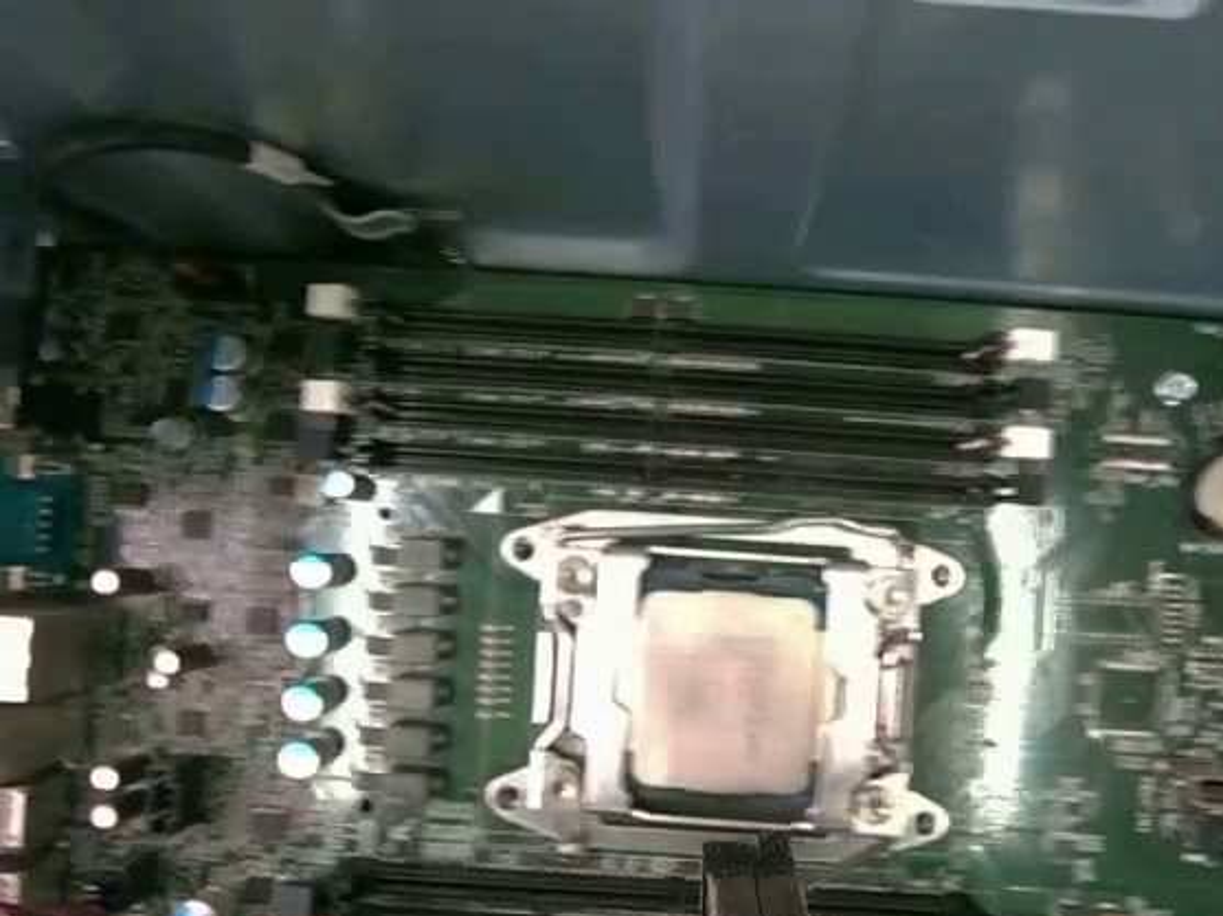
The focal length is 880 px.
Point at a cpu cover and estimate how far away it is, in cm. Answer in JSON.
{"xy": [896, 657], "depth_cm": 19.1}
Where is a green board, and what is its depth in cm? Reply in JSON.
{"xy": [1145, 657], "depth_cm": 19.8}
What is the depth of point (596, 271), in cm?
19.9
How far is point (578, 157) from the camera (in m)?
0.147
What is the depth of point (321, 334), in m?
0.183
